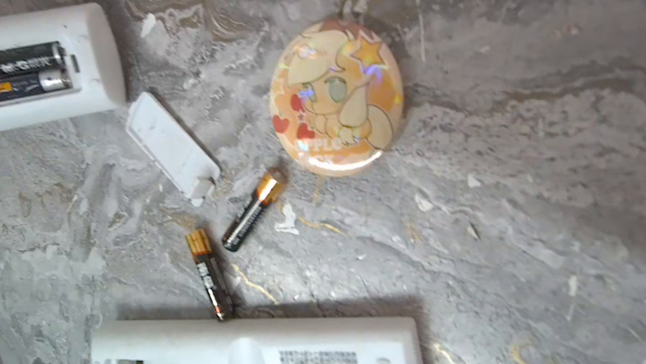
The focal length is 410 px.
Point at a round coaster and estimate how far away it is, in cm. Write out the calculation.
Pixel: (335, 92)
Edges: (270, 87), (402, 110)
Size in the image = sqrt((402 - 270)**2 + (110 - 87)**2) = 134 px
True size ~ 5.7 cm
Depth = focal length * true size / size in the image = 410 * 5.7 / 134 = 17.4 cm
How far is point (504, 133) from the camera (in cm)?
14.2
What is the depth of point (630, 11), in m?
0.123
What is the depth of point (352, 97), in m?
0.157
